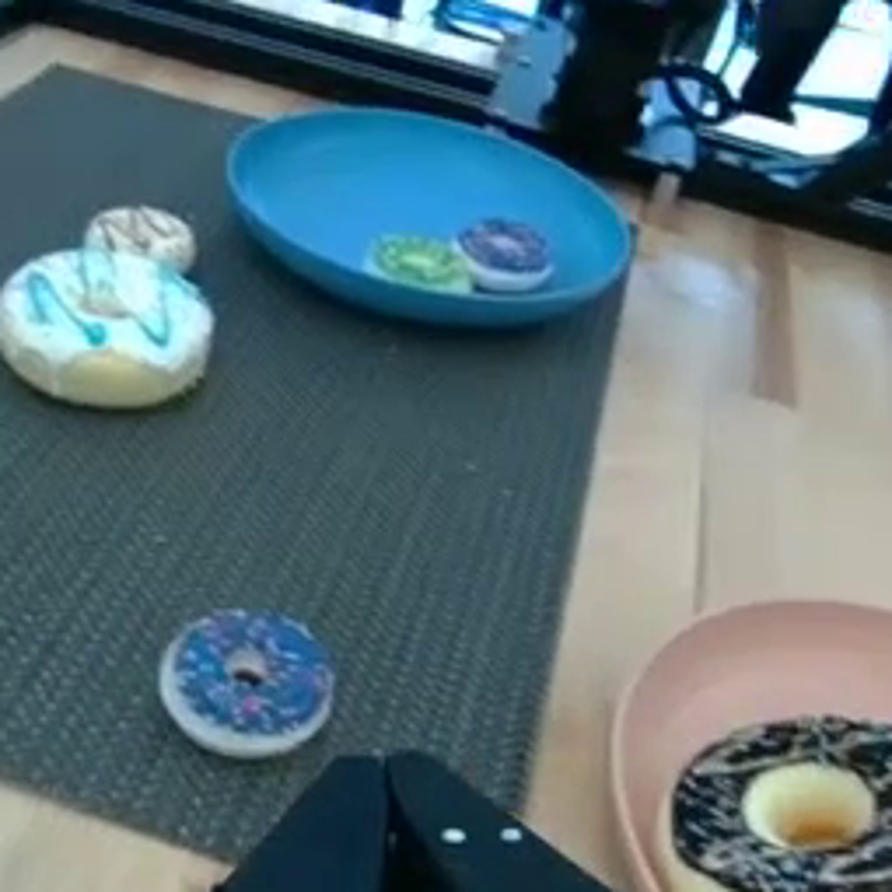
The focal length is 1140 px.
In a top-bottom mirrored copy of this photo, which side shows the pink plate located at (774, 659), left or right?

right

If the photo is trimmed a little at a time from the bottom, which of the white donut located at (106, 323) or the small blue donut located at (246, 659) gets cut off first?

the small blue donut

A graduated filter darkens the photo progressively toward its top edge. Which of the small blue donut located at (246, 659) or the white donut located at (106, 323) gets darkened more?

the white donut

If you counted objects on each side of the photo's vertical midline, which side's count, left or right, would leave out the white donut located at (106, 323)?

right

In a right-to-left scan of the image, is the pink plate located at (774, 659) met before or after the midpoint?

before

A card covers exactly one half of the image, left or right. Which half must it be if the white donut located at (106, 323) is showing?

right

